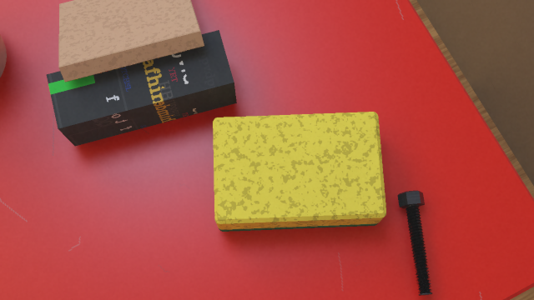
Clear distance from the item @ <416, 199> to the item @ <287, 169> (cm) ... 1.1 centimetres
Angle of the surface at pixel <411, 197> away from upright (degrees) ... 89 degrees
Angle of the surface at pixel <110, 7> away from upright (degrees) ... 55 degrees
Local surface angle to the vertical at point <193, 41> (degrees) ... 35 degrees
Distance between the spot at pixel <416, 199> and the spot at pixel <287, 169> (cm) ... 7.5 centimetres
